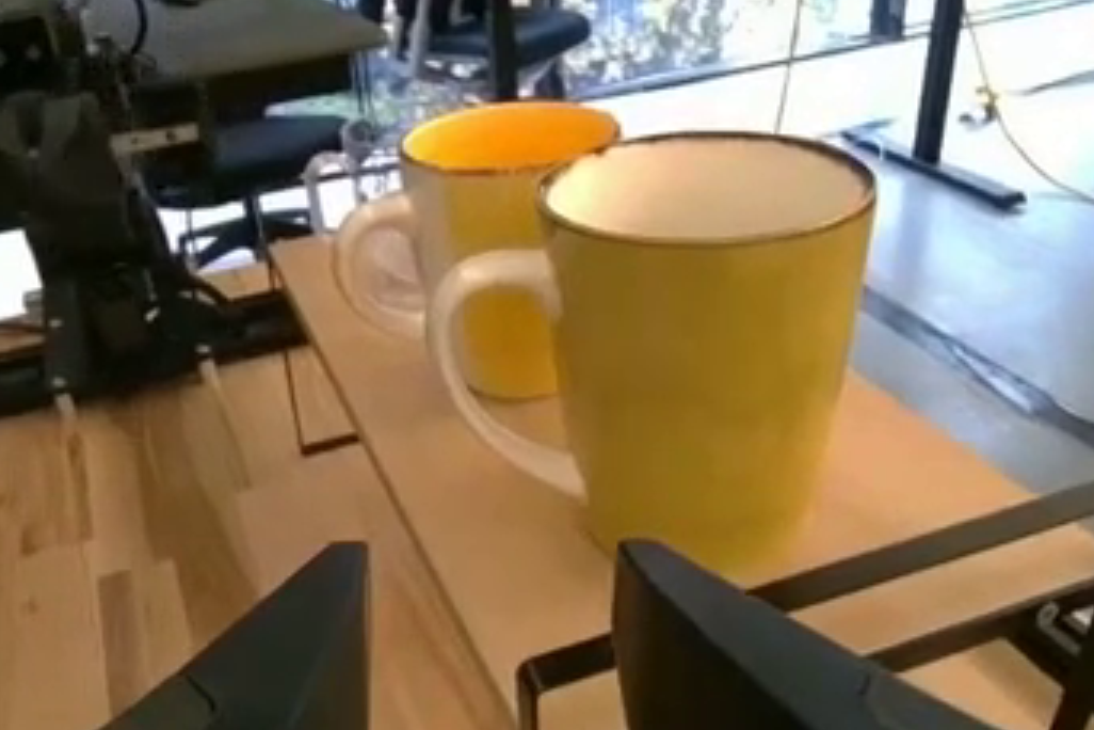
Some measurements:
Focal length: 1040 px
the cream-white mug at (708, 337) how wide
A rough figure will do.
12 cm.
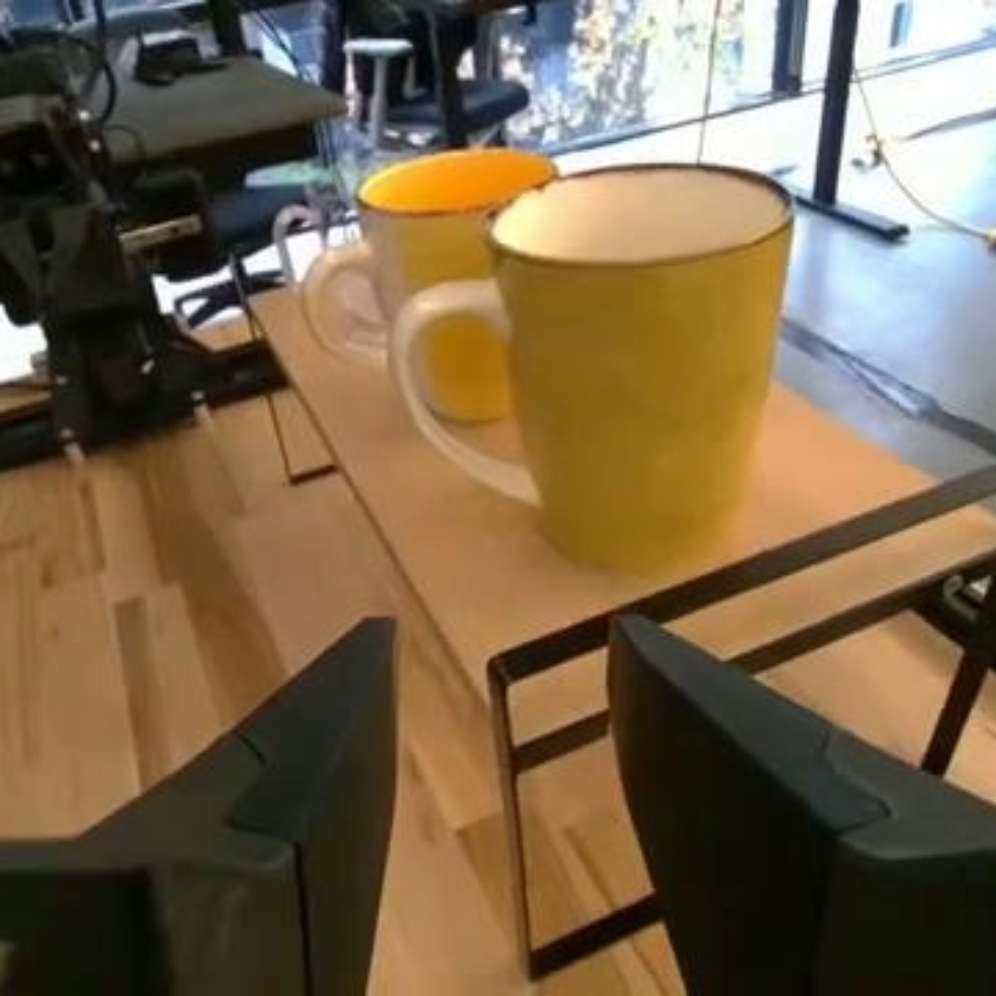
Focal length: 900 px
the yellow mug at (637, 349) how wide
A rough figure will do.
12 cm.
